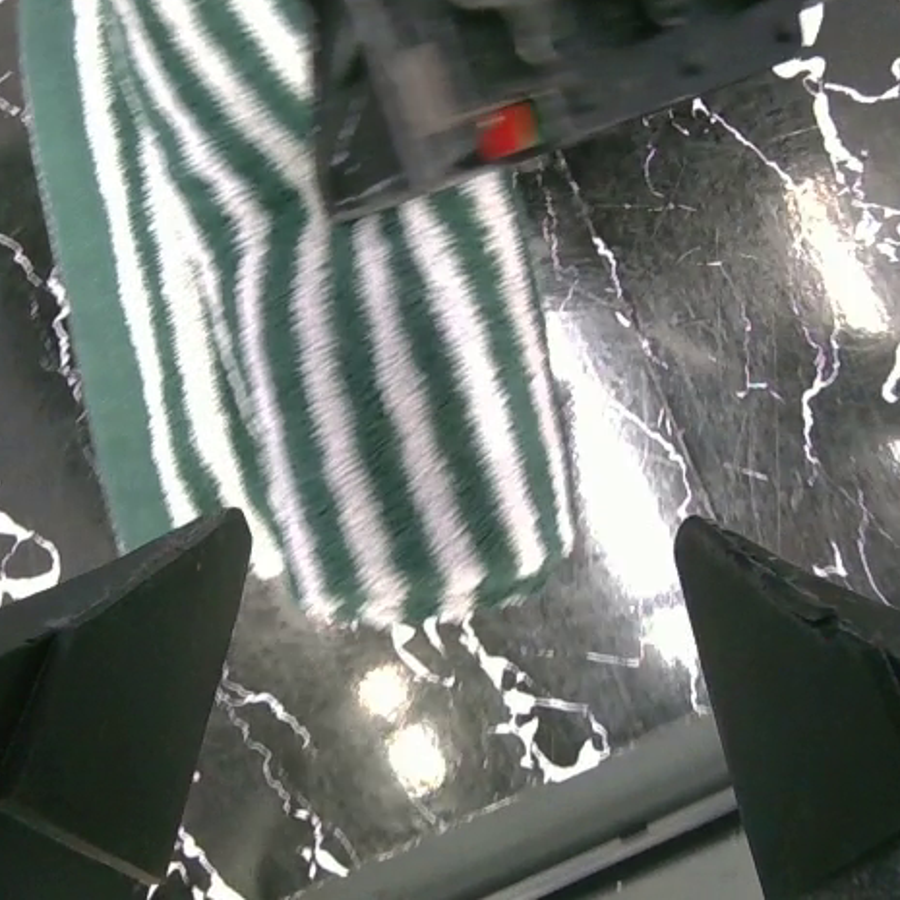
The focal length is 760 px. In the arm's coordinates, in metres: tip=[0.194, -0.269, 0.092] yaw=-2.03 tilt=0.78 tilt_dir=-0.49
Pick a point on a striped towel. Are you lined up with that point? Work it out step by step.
Striped towel: at (341, 382)
Spot straight below the gripper: (460, 527)
Error right in the picture ≈ -0.026 m
Error up in the picture ≈ 0.031 m
Picture right, in the arm's axes = (cos(yaw), sin(yaw)) = (cos(-2.03), sin(-2.03)) = (-0.443, -0.896)
Picture up, in the arm's axes = (-sin(yaw), cos(yaw)) = (0.896, -0.443)
Move = error right · picture right + error up · picture up = -0.026 · (-0.443, -0.896) + 0.031 · (0.896, -0.443) = (0.039, 0.010) m
Target = tip + move = (0.194, -0.269) + (0.039, 0.010) = (0.233, -0.259) m
Distance to move = √(0.039² + 0.010²) = 0.040 m
Lined up (within 0.02 m)? 0.040 ≥ 0.02, so no
